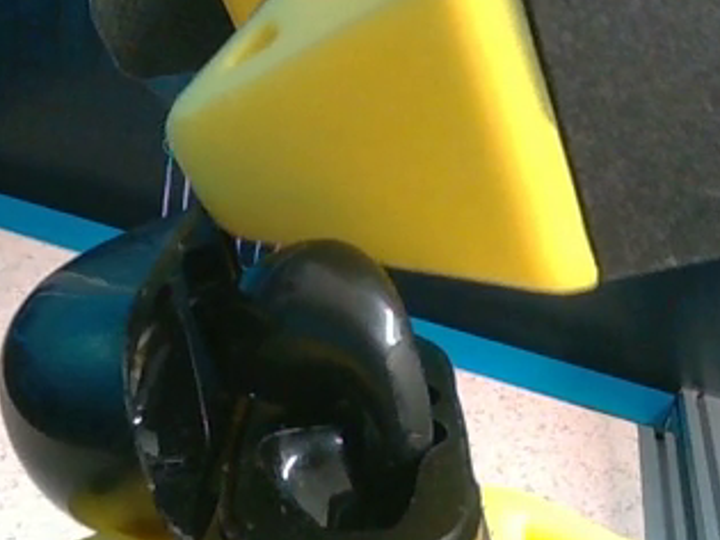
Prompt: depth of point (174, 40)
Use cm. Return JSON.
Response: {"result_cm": 14}

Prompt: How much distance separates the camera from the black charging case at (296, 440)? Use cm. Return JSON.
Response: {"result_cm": 7}

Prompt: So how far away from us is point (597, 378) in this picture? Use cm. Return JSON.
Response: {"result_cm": 77}

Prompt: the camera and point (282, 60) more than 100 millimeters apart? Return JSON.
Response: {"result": false}

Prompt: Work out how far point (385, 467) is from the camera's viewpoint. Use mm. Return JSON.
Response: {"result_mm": 71}

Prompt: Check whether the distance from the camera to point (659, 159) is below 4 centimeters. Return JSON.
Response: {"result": false}

